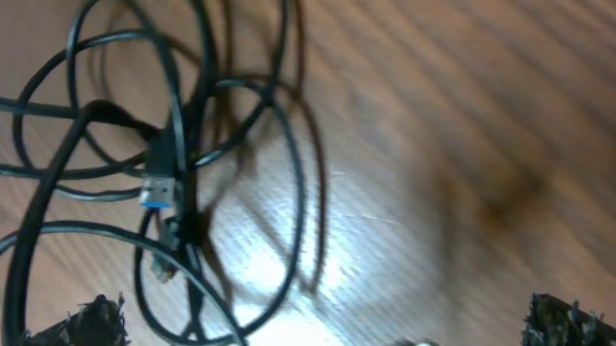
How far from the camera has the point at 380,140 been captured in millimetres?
172

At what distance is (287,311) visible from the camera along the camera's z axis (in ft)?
0.627

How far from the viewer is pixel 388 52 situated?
0.170 metres

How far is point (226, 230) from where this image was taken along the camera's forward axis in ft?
0.666

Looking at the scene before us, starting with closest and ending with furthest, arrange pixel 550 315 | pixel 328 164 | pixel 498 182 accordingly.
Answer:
pixel 550 315
pixel 498 182
pixel 328 164

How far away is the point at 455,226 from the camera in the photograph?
0.527 feet

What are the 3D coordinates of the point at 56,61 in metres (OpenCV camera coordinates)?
(-0.147, -0.065, 0.240)

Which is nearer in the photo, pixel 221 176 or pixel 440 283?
pixel 440 283

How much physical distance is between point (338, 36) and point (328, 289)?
11.3 cm

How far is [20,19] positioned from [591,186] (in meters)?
0.322

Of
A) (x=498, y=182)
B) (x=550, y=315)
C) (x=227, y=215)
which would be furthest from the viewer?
(x=227, y=215)

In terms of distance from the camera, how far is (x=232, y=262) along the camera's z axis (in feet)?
0.664

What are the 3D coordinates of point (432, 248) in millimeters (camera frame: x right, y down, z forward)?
(52, 31, 164)

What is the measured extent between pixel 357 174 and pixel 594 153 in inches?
3.49

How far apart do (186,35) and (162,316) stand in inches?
5.98

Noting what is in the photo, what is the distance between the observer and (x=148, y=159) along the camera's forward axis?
0.189 metres

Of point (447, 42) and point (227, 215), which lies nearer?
point (447, 42)

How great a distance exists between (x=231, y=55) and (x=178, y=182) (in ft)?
0.220

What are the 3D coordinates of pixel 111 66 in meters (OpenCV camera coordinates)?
(-0.110, -0.060, 0.230)

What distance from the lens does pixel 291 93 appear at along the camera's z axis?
0.614ft

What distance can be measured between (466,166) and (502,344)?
72 mm

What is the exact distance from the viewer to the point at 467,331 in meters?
0.159
